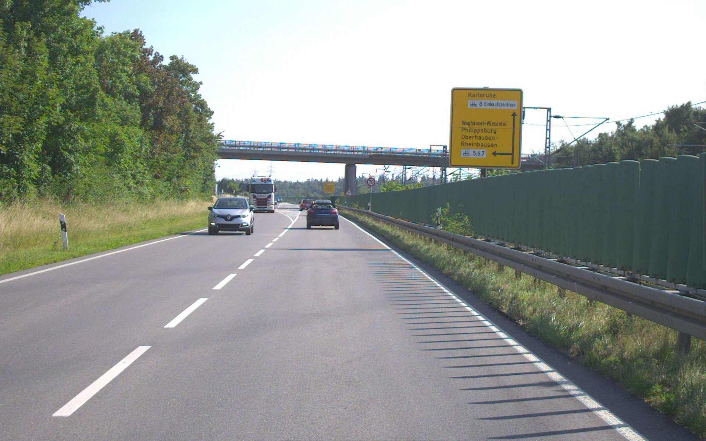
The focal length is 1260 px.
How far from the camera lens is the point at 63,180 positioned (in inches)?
2012

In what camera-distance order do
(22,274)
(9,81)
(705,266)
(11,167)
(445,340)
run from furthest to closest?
(11,167) → (9,81) → (22,274) → (445,340) → (705,266)

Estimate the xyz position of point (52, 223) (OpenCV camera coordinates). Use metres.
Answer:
(-8.43, 0.21, 35.59)

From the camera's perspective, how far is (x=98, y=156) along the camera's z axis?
54424 mm

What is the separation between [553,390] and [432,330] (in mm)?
4481

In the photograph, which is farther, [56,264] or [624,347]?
[56,264]

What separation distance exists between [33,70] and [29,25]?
3.84 meters

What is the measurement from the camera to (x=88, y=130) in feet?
160

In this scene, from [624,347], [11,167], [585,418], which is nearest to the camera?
[585,418]

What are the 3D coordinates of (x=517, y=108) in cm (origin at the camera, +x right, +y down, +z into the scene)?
(527, -336, 3968)

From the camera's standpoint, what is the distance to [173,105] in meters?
75.2

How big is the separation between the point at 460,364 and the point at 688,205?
8.46 ft

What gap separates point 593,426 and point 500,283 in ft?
41.5

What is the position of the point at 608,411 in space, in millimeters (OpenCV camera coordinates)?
(1880, 1420, 9190)

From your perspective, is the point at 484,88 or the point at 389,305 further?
the point at 484,88

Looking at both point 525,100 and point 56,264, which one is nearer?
point 56,264

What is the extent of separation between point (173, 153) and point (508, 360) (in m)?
65.2

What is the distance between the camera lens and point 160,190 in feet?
245

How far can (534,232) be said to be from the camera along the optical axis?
20459 mm

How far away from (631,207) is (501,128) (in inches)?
1032

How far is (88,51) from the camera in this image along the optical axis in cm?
4816

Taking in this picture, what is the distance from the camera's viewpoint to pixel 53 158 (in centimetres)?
4880

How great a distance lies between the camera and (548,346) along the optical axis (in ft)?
43.2
